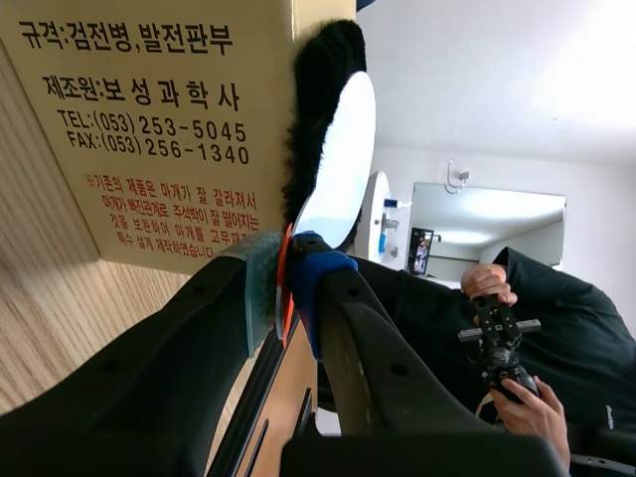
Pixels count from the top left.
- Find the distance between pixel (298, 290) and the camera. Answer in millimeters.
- It's roughly 112 millimeters from the lens.
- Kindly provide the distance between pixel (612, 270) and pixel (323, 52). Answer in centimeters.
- Roughly 264.0 centimeters.
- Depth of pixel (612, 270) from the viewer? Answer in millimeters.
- Depth: 2172 millimeters.
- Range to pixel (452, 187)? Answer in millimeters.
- Depth: 2427 millimeters.
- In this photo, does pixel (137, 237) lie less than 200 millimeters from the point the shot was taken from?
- Yep
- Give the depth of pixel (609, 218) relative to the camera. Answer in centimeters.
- Approximately 219.4 centimeters.
